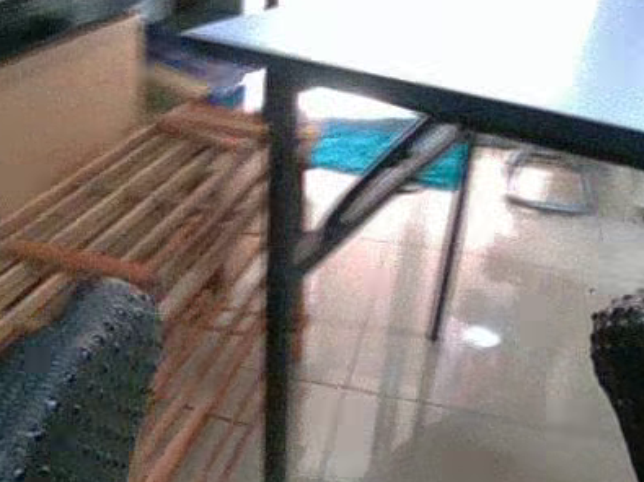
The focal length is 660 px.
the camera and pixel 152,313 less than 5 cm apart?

no

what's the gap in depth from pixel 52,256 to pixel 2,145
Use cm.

13.5 cm

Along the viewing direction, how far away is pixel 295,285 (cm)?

64.3 cm

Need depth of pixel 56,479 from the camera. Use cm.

6.5 cm

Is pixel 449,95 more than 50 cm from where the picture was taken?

no

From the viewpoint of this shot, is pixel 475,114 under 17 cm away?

no

